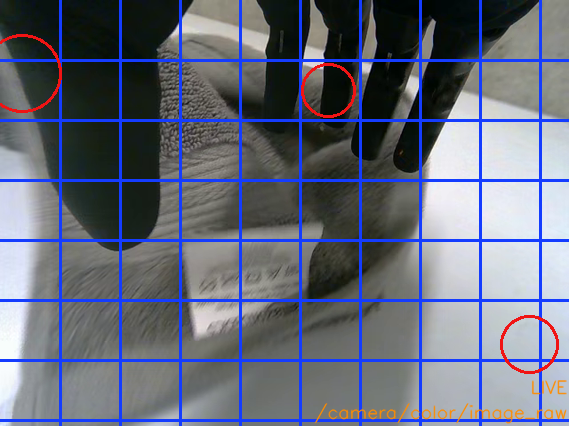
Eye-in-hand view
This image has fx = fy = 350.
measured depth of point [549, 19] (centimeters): 51.7
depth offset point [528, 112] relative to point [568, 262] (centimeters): 23.8
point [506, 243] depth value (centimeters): 33.9
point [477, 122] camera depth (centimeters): 51.9
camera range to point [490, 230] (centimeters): 35.1
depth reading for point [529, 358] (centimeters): 25.6
